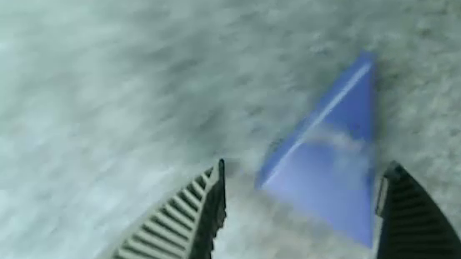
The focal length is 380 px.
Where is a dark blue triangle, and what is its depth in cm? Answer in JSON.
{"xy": [333, 173], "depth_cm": 12.4}
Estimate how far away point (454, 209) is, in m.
0.134
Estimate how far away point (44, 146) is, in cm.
12.1
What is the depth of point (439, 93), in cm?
11.6
